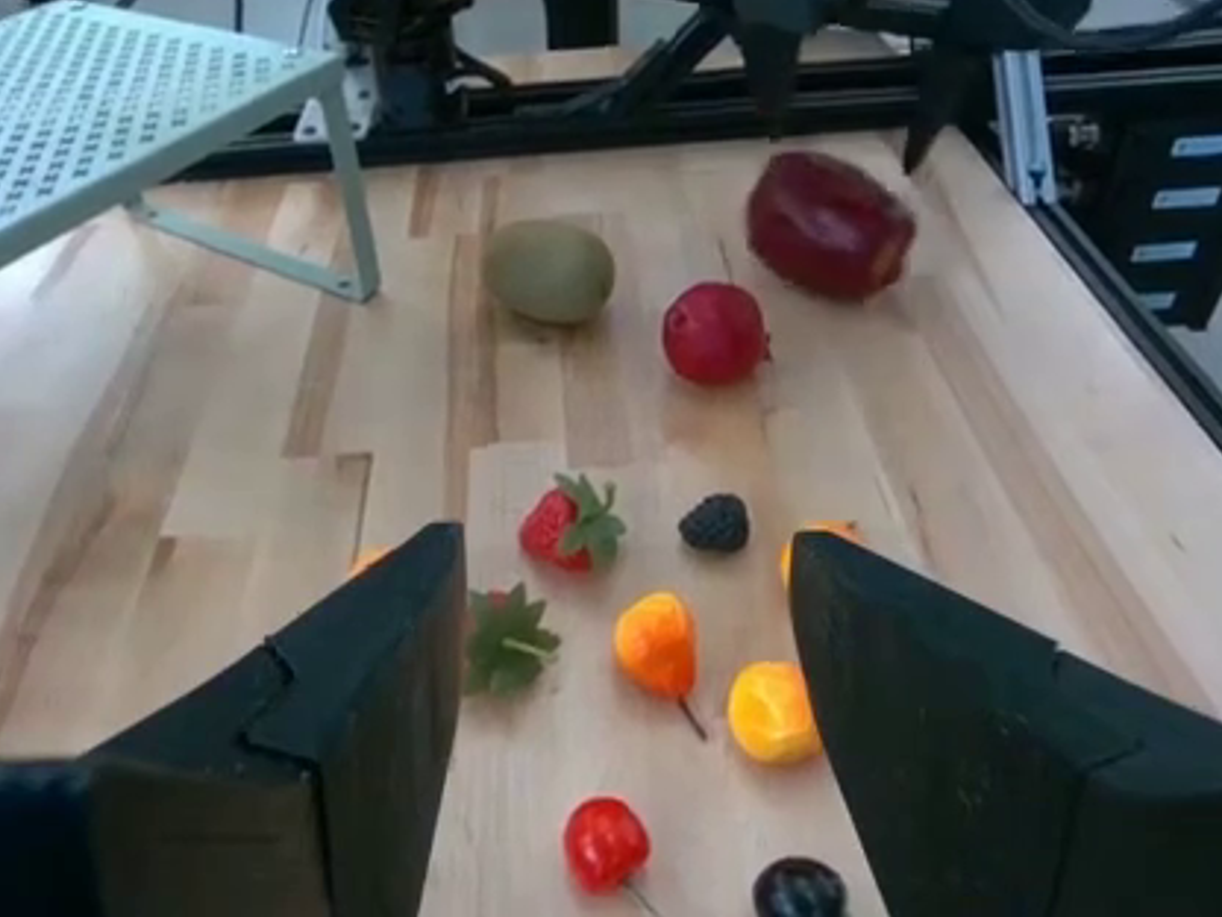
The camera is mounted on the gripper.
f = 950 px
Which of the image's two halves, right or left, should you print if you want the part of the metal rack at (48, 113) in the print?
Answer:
Left
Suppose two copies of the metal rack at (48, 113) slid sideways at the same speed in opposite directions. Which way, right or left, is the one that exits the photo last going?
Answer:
Right
